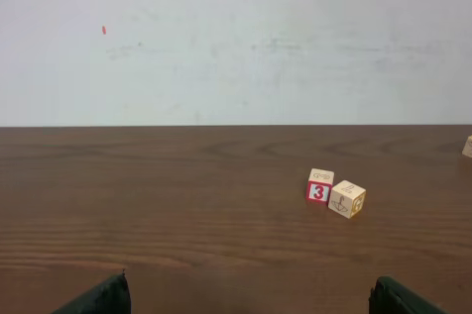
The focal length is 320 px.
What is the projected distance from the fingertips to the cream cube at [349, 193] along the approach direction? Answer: 25.7 cm
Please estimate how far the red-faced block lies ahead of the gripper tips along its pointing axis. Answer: 28.8 cm
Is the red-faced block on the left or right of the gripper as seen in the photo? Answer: right
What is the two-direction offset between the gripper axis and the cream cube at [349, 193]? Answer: right by 11.4 cm; down by 10.7 cm
